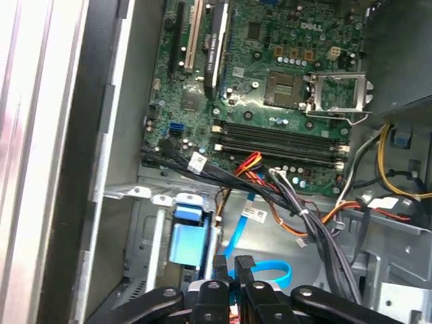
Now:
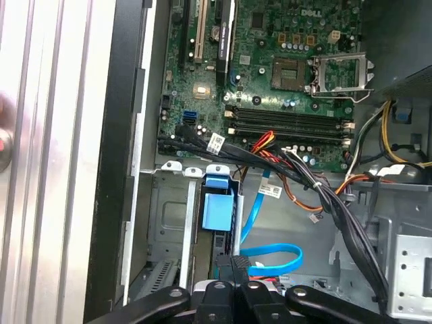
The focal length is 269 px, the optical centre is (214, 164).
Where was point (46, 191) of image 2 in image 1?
[24, 196]
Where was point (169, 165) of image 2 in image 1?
[137, 191]
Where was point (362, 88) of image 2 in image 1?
[360, 110]
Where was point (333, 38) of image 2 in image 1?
[332, 54]
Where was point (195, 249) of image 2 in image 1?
[161, 281]
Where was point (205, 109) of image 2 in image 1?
[193, 121]
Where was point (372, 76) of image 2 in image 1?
[371, 98]
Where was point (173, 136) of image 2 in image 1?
[157, 149]
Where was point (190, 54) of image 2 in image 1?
[180, 63]
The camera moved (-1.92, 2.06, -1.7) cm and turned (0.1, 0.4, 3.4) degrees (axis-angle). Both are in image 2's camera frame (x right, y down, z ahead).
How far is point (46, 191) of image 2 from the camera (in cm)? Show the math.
Match in image 1: (24, 196)
Lens distortion: small
Corrected for the turn = (24, 196) rotated by (-0.1, -0.4, -3.4) degrees = (23, 208)
Disparity in x = 23 - 46 = -23 px
Pixels from centre = 23 - 214 = -191 px
Depth = (focal length * move right - pixels from centre * move ahead) / disparity = (269 * (-1.92) - (-191) * (-1.7)) / (-23) = (-516.48 - 324.7) / (-23) = -841.18 / (-23) = 36.6 cm
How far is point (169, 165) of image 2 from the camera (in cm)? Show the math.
Match in image 1: (137, 191)
Lens distortion: small
Corrected for the turn = (137, 191) rotated by (-0.1, -0.4, -3.4) degrees = (137, 196)
Disparity in x = 137 - 169 = -32 px
Pixels from centre = 137 - 214 = -77 px
Depth = (focal length * move right - pixels from centre * move ahead) / disparity = (269 * (-1.92) - (-77) * (-1.7)) / (-32) = (-516.48 - 130.9) / (-32) = -647.38 / (-32) = 20.2 cm
